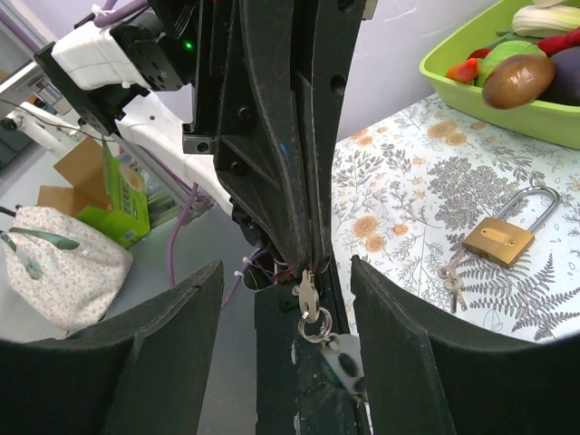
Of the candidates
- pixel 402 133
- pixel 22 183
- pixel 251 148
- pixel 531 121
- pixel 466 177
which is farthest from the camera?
pixel 22 183

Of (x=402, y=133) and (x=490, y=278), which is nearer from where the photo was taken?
(x=490, y=278)

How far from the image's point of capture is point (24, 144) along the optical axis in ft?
8.006

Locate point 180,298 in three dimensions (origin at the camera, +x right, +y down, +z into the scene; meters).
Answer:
(-0.030, 0.021, 0.099)

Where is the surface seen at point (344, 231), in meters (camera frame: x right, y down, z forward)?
(0.083, 0.015, 0.544)

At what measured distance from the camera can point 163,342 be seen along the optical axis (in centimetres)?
7.9

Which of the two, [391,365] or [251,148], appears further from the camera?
[251,148]

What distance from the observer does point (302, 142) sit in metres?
0.149

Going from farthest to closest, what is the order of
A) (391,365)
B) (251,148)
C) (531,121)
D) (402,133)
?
(402,133)
(531,121)
(251,148)
(391,365)

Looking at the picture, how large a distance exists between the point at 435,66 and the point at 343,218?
313 millimetres

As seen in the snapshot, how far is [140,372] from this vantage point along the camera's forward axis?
67 millimetres

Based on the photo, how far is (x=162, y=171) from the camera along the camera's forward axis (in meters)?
0.764

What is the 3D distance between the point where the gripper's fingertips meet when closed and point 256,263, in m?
0.449

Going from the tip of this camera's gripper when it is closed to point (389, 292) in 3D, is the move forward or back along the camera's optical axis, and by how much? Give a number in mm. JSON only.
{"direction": "back", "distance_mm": 44}

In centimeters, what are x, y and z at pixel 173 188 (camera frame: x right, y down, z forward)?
(-26.2, -7.3, 79.7)

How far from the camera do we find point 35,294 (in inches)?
28.40

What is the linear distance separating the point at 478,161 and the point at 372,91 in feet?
0.963

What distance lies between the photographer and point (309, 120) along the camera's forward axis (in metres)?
0.149

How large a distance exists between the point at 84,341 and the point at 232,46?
128mm

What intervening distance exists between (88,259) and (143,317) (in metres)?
0.749

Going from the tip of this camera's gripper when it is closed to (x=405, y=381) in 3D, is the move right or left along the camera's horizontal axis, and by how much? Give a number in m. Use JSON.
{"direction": "right", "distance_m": 0.027}

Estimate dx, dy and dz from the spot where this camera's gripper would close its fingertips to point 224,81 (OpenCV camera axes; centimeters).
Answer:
(-2.8, -8.2, 1.0)

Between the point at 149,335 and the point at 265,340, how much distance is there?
433mm

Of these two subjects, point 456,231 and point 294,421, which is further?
point 456,231

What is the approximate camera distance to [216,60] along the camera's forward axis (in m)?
0.156

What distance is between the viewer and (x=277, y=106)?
0.463ft

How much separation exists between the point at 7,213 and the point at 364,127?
213.6 cm
